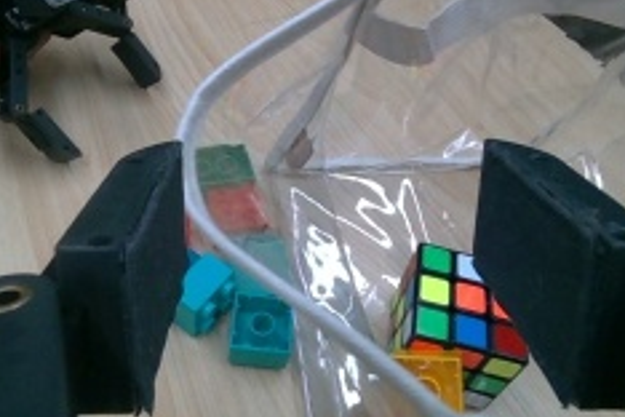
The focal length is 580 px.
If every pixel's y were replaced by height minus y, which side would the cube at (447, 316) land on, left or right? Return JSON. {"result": "right"}
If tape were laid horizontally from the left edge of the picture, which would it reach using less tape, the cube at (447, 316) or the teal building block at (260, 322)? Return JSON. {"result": "the teal building block"}
